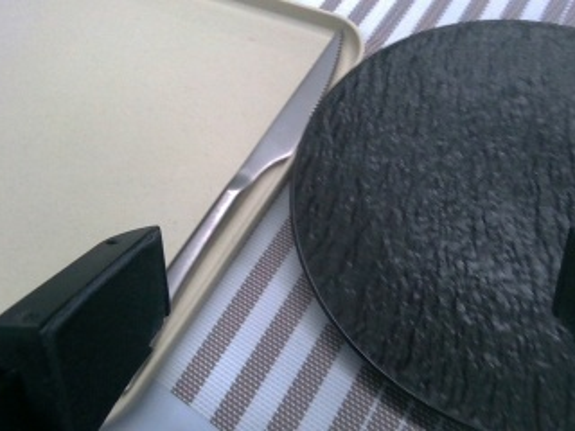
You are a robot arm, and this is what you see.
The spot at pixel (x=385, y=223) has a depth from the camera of 17.7 cm.
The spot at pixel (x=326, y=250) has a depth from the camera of 17.3 cm.
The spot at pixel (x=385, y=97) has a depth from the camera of 20.4 cm.
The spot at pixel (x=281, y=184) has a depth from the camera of 20.9 cm.
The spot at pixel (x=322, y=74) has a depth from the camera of 23.9 cm.
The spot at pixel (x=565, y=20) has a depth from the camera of 22.9 cm.
